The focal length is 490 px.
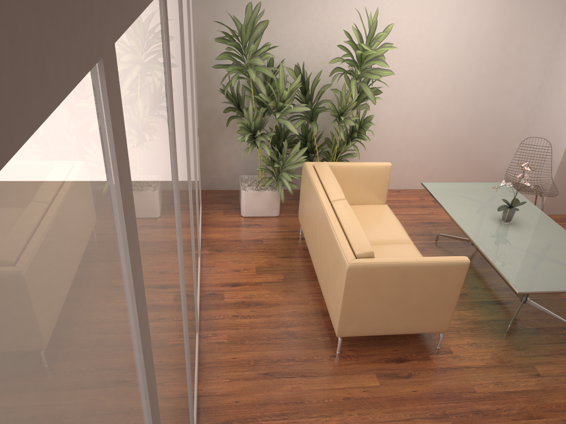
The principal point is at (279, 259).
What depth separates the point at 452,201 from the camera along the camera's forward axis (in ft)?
15.2

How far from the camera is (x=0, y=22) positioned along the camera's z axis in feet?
1.05

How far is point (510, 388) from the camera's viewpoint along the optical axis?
341 cm

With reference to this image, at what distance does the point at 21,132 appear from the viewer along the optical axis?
1.15 feet

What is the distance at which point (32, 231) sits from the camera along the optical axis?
15.2 inches

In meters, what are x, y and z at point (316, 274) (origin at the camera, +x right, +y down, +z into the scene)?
(0.32, 0.13, 4.13)

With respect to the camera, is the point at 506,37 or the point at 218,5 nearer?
the point at 218,5

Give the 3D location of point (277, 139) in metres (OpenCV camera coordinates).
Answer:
(-0.02, -1.29, 5.25)

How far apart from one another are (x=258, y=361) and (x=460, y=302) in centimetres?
190

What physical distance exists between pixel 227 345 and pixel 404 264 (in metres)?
1.41

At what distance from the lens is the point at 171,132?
5.57 ft

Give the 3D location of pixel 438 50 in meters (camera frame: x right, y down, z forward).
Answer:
(1.73, -2.27, 5.29)

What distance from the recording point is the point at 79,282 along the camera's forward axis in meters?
0.52

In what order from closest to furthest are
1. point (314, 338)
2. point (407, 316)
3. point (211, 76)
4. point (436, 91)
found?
1. point (407, 316)
2. point (314, 338)
3. point (211, 76)
4. point (436, 91)

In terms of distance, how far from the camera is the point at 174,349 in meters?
1.63

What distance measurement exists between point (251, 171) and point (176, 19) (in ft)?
12.1

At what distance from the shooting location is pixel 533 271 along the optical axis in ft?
12.0

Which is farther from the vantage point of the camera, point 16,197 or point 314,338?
point 314,338

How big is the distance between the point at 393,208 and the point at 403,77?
57.5 inches

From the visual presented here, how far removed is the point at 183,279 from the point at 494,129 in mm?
5111

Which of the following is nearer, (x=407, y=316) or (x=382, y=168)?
(x=407, y=316)

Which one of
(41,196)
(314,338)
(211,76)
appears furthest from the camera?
(211,76)

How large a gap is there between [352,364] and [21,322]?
3.32 metres
